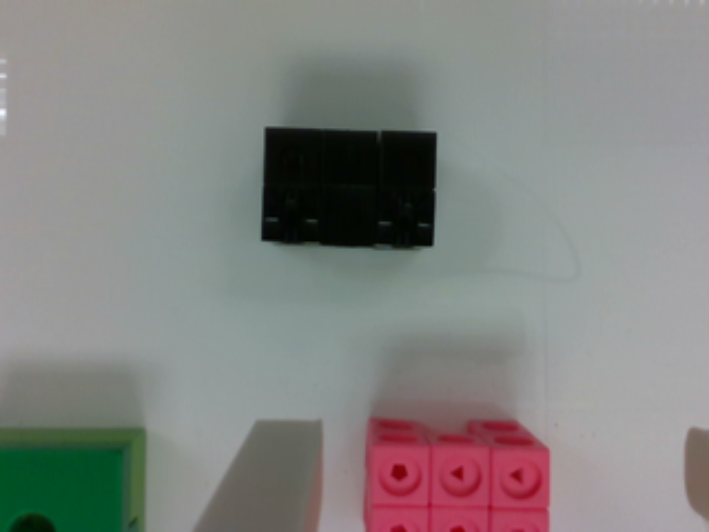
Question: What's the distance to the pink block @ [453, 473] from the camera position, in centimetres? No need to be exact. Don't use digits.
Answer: twenty-three centimetres

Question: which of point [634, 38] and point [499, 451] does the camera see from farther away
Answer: point [634, 38]

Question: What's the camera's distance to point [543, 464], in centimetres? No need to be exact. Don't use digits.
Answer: twenty-two centimetres

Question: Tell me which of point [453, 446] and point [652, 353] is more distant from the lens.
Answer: point [652, 353]

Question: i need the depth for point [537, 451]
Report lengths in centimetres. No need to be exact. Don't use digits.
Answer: twenty-two centimetres

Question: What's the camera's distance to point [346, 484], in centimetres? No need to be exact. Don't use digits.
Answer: twenty-six centimetres

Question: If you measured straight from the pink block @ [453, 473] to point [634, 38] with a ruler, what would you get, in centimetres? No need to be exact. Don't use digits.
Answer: eighteen centimetres

